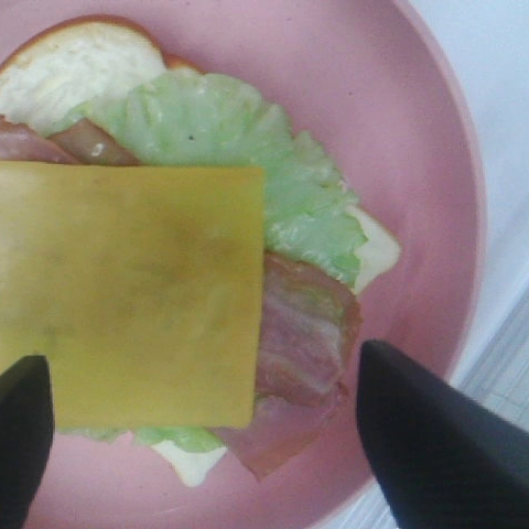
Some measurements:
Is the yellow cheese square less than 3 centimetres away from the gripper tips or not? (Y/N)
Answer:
N
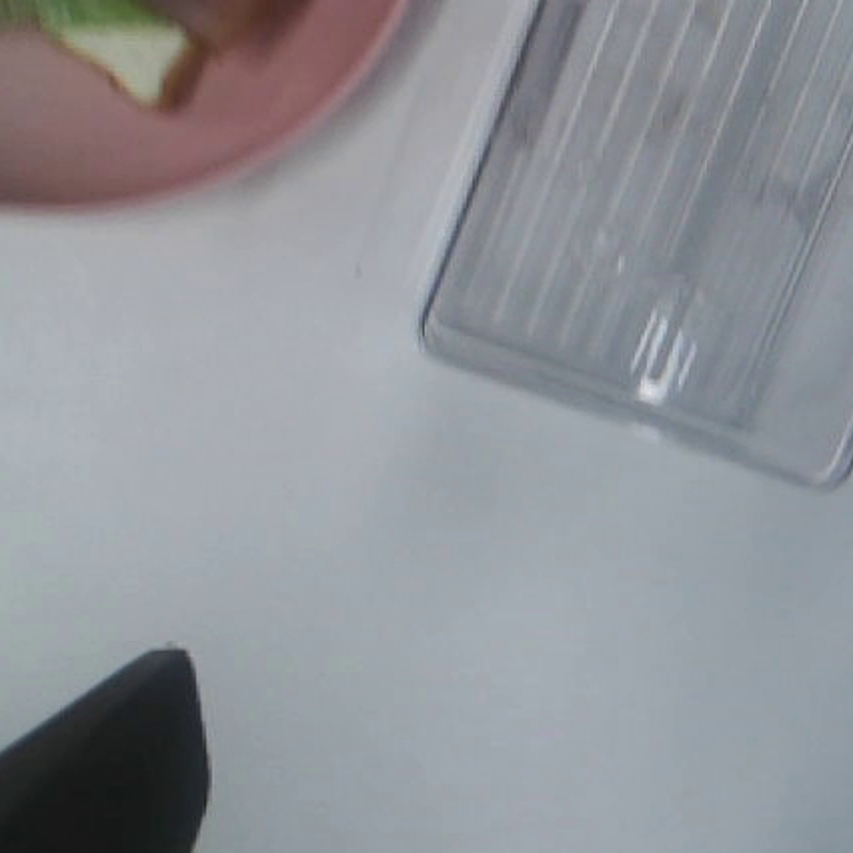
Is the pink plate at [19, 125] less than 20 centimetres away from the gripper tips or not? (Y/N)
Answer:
N
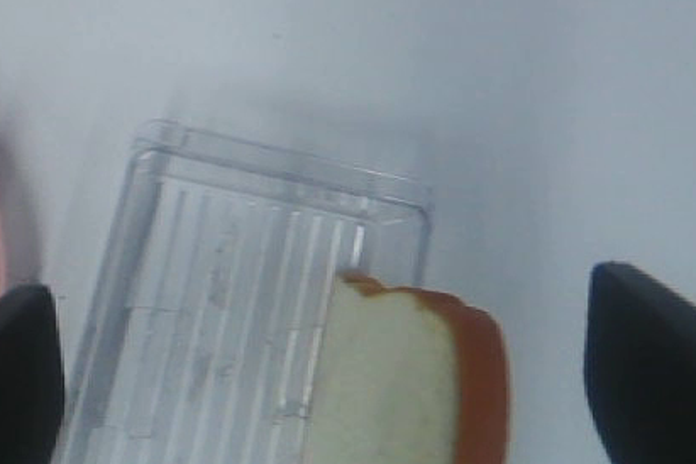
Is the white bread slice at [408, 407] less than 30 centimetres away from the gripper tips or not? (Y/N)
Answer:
Y
